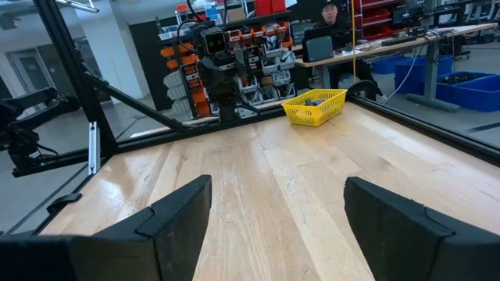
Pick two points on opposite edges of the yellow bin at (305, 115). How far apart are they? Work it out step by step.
Real size ~ 16.6 cm
Edge pixels: (289, 120), (345, 93)
Size in pixels = sqrt((345 - 289)**2 + (120 - 93)**2) = 62 px
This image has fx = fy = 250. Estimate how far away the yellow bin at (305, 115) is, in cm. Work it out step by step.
Distance = focal length * real size / size in pixels = 250 * 16.6 / 62 = 66.9 cm
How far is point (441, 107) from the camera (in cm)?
264.2
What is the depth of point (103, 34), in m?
4.42
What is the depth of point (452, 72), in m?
2.94
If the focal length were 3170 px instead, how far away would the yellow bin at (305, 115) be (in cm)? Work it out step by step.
Distance = focal length * real size / size in pixels = 3170 * 16.6 / 62 = 848.7 cm
